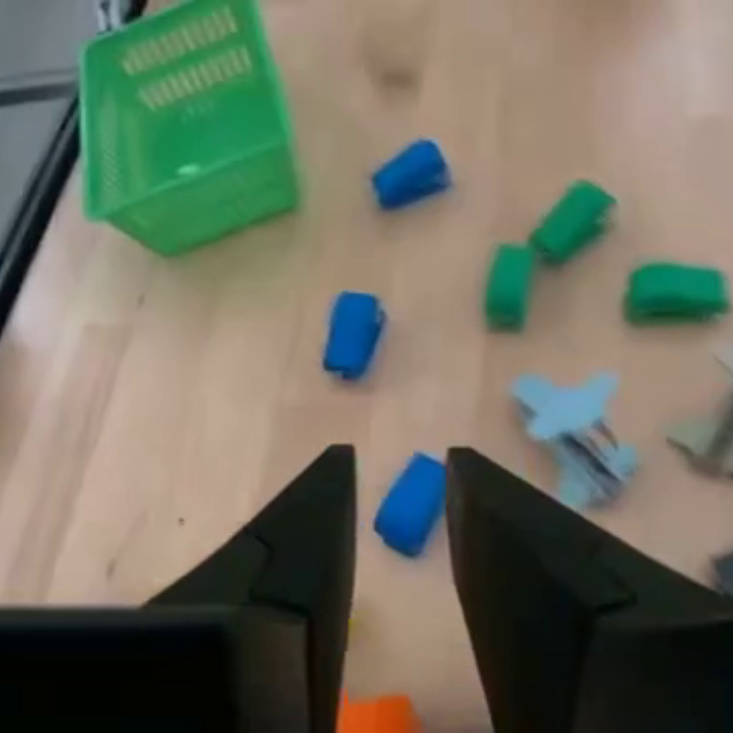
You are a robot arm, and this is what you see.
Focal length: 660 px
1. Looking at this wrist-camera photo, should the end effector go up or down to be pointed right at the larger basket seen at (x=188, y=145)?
up
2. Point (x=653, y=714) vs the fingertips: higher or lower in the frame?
lower
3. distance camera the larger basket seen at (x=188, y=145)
41.3 centimeters
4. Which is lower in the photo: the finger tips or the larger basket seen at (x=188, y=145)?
the finger tips
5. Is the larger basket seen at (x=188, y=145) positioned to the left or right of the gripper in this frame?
left
